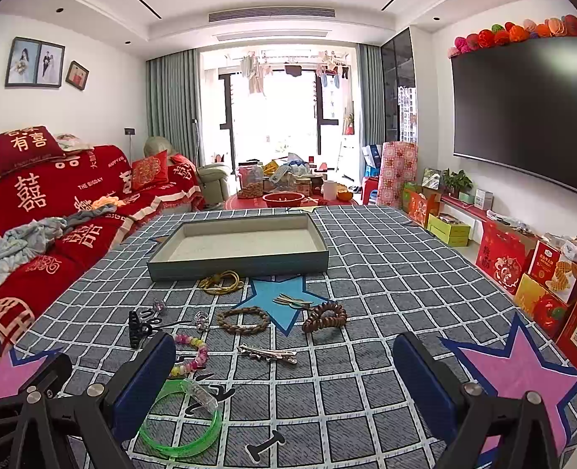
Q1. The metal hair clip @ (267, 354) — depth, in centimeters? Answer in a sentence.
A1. In camera coordinates, the metal hair clip @ (267, 354) has a depth of 23.3 centimeters.

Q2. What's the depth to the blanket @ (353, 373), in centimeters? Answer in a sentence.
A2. The depth of the blanket @ (353, 373) is 20.8 centimeters.

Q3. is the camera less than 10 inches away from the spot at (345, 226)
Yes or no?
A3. no

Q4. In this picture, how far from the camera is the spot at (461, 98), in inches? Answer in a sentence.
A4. From the viewpoint of this photo, the spot at (461, 98) is 70.1 inches away.

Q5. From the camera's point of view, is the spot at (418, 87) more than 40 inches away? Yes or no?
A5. yes

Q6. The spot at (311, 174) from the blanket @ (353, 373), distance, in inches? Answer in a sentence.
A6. In the real scene, the spot at (311, 174) and the blanket @ (353, 373) are separated by 60.2 inches, point to point.

